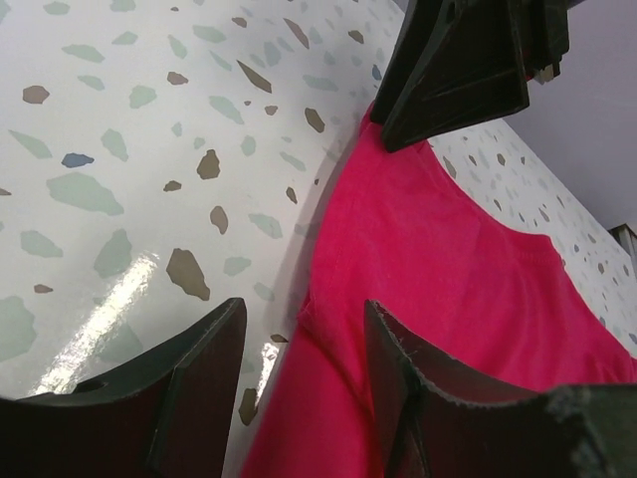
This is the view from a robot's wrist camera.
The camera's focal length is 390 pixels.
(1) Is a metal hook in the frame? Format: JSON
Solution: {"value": false}
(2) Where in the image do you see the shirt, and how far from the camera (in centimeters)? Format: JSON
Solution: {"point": [447, 269], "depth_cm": 24.7}
